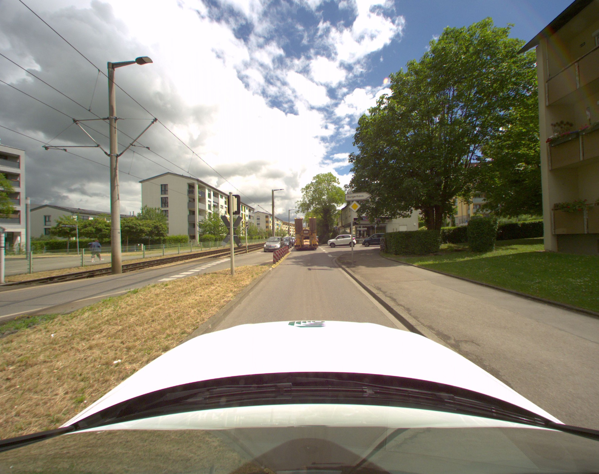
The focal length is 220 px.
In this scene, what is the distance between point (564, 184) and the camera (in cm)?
974

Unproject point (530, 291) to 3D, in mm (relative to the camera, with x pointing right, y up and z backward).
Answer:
(4789, -1163, -4743)

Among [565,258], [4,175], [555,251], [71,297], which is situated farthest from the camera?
[4,175]

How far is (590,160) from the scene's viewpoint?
8.82m

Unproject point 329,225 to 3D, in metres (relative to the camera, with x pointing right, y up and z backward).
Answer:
(4.48, 1.74, -38.47)

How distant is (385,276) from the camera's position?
7599mm

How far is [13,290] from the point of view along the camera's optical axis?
686 cm

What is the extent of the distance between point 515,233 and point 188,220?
51246mm

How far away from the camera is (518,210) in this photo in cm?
1903

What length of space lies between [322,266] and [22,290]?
35.0ft

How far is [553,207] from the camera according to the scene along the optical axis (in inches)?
382

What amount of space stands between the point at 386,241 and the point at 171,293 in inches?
541

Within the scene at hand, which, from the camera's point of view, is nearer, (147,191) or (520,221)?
(520,221)

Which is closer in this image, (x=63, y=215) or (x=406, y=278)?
(x=406, y=278)

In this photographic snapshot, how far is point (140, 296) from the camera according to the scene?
5574 millimetres

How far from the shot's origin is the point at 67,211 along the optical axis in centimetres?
4833

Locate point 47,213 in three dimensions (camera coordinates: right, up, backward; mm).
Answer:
(-55429, 4619, -48491)

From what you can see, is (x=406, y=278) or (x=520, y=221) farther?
(x=520, y=221)

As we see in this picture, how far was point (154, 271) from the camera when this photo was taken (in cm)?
1055

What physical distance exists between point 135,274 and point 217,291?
640cm

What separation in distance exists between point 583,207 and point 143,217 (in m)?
46.6

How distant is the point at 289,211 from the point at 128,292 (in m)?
62.3

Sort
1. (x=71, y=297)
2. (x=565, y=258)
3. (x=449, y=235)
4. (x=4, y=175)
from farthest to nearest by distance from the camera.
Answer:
(x=449, y=235) → (x=4, y=175) → (x=565, y=258) → (x=71, y=297)
